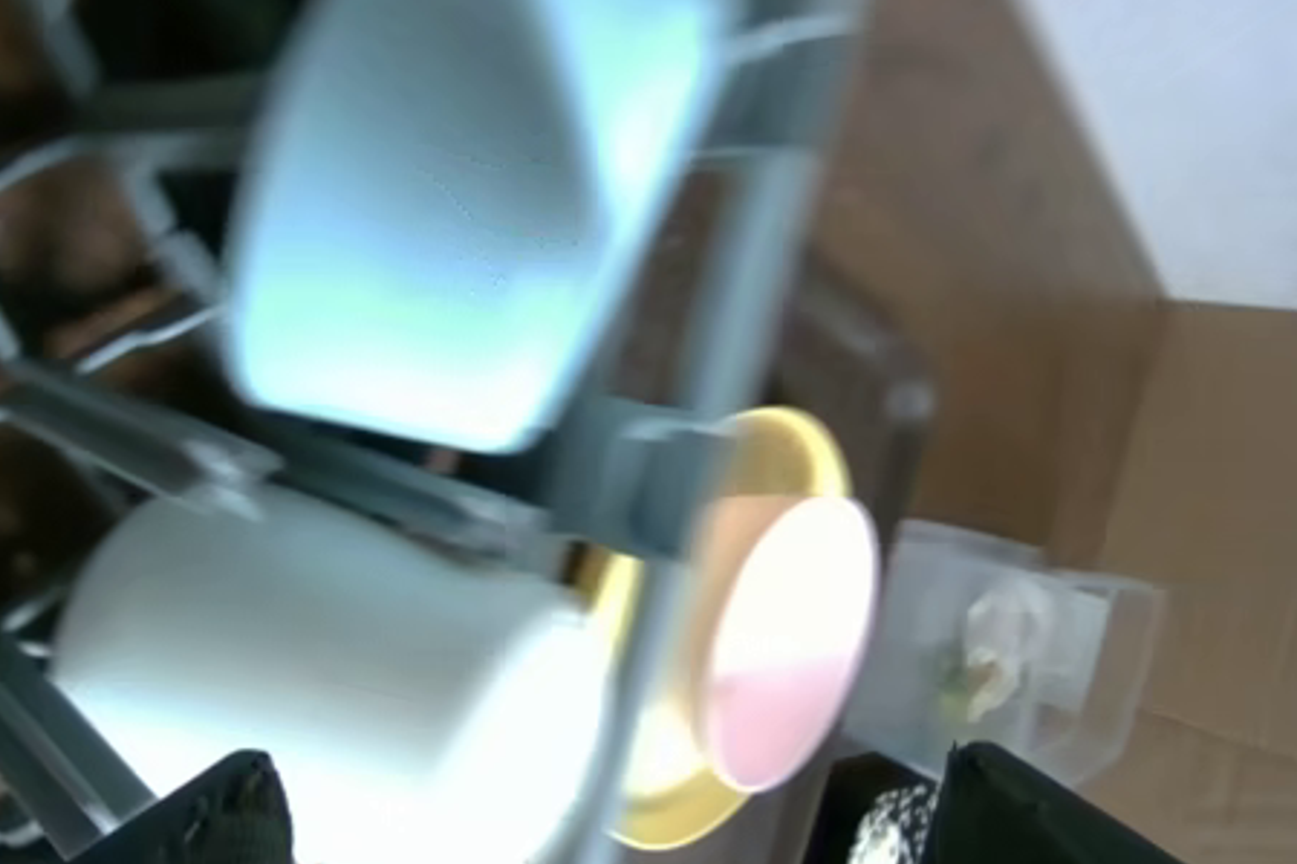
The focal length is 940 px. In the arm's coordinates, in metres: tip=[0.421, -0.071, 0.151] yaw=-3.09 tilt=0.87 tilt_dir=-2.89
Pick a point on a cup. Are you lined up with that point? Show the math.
Cup: at (287, 634)
Spot straight below the gripper: (33, 475)
Error right in the picture ~ 0.016 m
Error up in the picture ~ -0.018 m
Picture right, in the arm's axes = (cos(yaw), sin(yaw)) = (cos(-3.09), sin(-3.09)) = (-0.999, -0.052)
Picture up, in the arm's axes = (-sin(yaw), cos(yaw)) = (0.052, -0.999)
Move = error right * picture right + error up * picture up = 0.016 * (-0.999, -0.052) + (-0.018) * (0.052, -0.999) = (-0.017, 0.017) m
Target = tip + move = (0.421, -0.071) + (-0.017, 0.017) = (0.404, -0.054) m
Distance to move = sqrt((-0.017)**2 + 0.017**2) = 0.024 m
Lined up (within 0.02 m)? 0.024 >= 0.02, so no
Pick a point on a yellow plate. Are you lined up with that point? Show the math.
Yellow plate: at (787, 458)
Spot straight below the gripper: (33, 475)
Error right in the picture ~ 0.286 m
Error up in the picture ~ -0.057 m
Picture right, in the arm's axes = (cos(yaw), sin(yaw)) = (cos(-3.09), sin(-3.09)) = (-0.999, -0.052)
Picture up, in the arm's axes = (-sin(yaw), cos(yaw)) = (0.052, -0.999)
Move = error right * picture right + error up * picture up = 0.286 * (-0.999, -0.052) + (-0.057) * (0.052, -0.999) = (-0.289, 0.042) m
Target = tip + move = (0.421, -0.071) + (-0.289, 0.042) = (0.132, -0.029) m
Distance to move = sqrt((-0.289)**2 + 0.042**2) = 0.292 m
Lined up (within 0.02 m)? 0.292 >= 0.02, so no
